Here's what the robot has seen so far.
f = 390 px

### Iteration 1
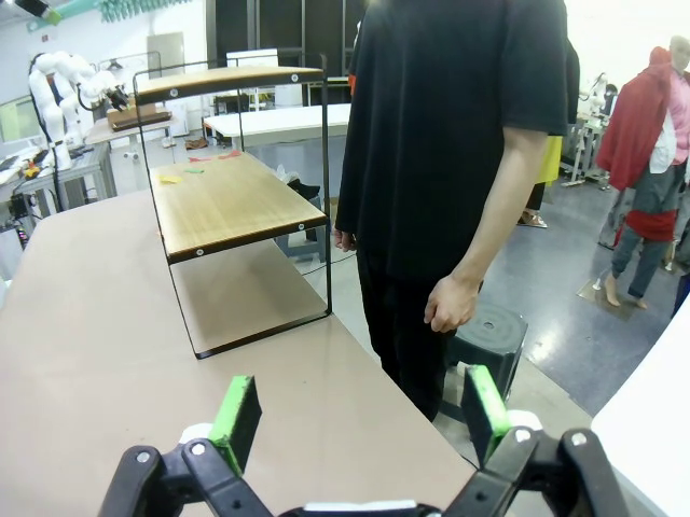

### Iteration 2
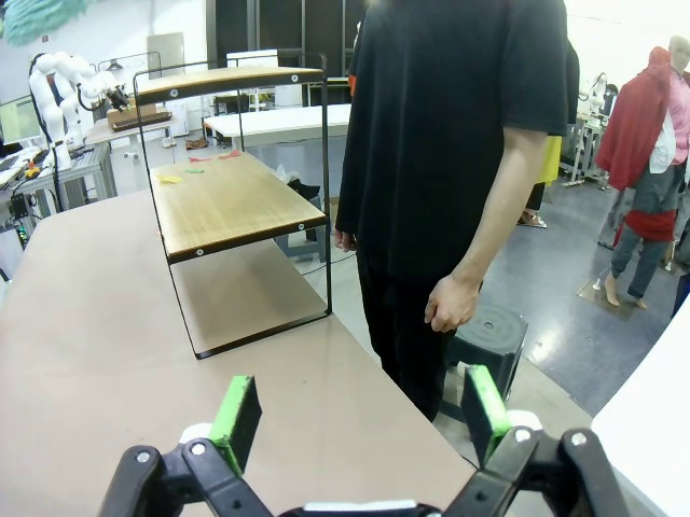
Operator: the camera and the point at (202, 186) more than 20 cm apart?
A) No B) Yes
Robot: B
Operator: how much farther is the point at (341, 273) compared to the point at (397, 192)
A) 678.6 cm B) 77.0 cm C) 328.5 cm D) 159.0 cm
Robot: D
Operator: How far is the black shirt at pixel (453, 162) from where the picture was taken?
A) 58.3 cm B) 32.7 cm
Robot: A
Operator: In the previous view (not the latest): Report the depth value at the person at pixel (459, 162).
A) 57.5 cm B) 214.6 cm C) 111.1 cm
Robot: A
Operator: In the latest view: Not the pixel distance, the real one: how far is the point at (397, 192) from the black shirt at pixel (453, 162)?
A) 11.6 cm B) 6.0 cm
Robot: A
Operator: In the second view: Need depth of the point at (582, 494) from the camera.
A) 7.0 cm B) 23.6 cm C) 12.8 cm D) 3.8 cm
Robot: A
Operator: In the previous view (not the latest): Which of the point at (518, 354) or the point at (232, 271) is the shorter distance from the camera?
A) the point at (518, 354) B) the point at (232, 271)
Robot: B
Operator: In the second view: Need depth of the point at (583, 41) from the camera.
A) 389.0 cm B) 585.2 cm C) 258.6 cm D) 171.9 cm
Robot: A
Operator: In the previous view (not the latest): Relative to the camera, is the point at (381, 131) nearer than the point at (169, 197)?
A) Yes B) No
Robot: B
